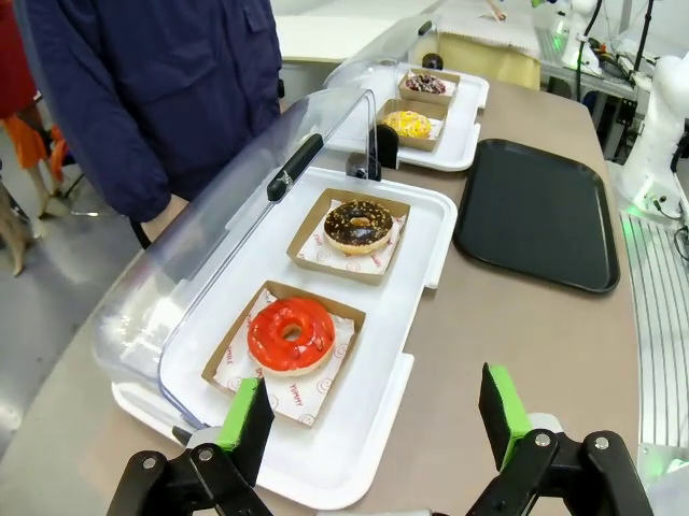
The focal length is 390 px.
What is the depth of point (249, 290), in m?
0.496
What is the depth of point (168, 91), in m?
0.513
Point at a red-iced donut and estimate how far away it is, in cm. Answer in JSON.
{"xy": [281, 355], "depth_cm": 39.7}
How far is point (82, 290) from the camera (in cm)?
158.7
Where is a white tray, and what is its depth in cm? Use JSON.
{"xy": [317, 467], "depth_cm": 34.7}
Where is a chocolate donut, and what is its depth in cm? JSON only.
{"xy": [357, 228], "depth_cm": 52.9}
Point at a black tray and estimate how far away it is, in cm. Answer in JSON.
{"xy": [534, 215], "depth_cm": 58.1}
